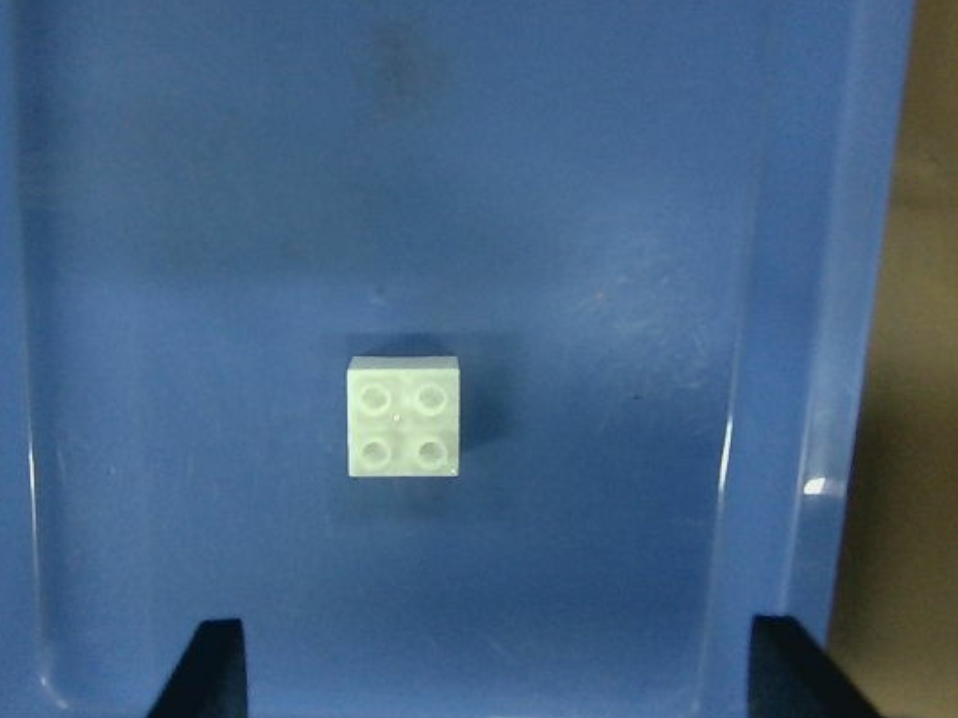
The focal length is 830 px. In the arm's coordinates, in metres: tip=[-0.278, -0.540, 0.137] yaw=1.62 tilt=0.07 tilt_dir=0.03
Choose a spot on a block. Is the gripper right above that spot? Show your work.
Block: pixel (402, 398)
Spot straight below the gripper: (475, 451)
Offset right in the image ~ -0.023 m
Offset up in the image ~ 0.023 m
Image right, in the arm's axes = (cos(yaw), sin(yaw)) = (cos(1.62), sin(1.62)) = (-0.049, 0.999)
Image up, in the arm's axes = (-sin(yaw), cos(yaw)) = (-0.999, -0.049)
Move = offset right * image right + offset up * image up = -0.023 * (-0.049, 0.999) + 0.023 * (-0.999, -0.049) = (-0.022, -0.024) m
Target = tip + move = (-0.278, -0.540) + (-0.022, -0.024) = (-0.300, -0.564) m
Distance to move = sqrt((-0.022)**2 + (-0.024)**2) = 0.033 m
Lined up (within 0.02 m)? 0.033 >= 0.02, so no
